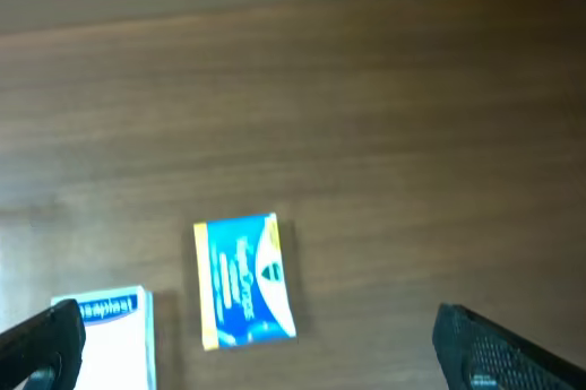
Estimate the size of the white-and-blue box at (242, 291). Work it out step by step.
Actual size ≈ 11.2 cm
Edge pixels: (232, 218), (250, 342)
Size in pixels = √((250 − 232)² + (342 − 218)²) = 125 px
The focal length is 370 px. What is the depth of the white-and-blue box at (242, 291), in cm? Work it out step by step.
Depth = focal length × actual size ÷ size in pixels = 370 × 11.2 ÷ 125 = 33.2 cm
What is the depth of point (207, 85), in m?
0.449
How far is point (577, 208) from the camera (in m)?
0.397
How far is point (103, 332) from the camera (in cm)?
30.3
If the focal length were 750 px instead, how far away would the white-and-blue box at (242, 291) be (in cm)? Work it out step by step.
Depth = focal length × actual size ÷ size in pixels = 750 × 11.2 ÷ 125 = 67.2 cm
